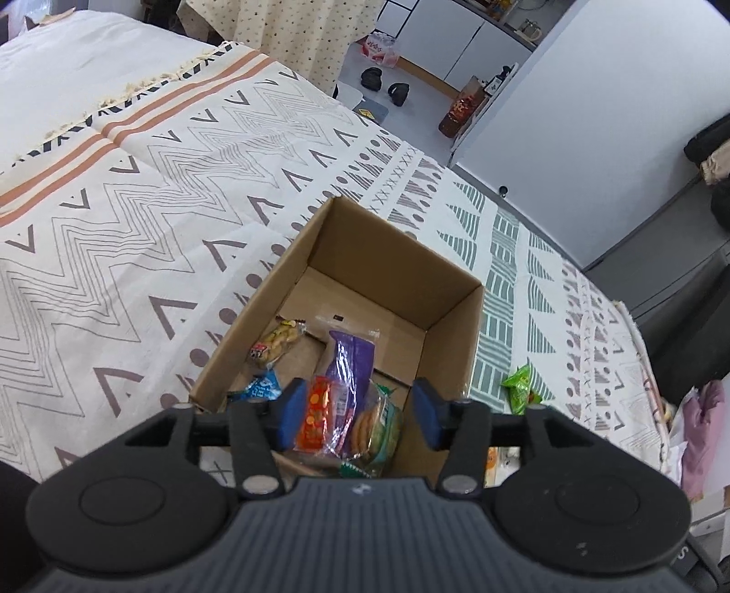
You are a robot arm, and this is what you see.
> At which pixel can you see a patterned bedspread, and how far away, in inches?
x=137, y=228, 10.9 in
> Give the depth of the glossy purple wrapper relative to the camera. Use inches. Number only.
10.0
